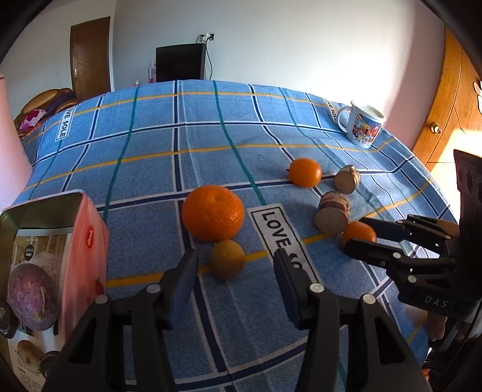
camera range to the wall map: not in the image
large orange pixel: (213, 213)
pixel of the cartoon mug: (363, 128)
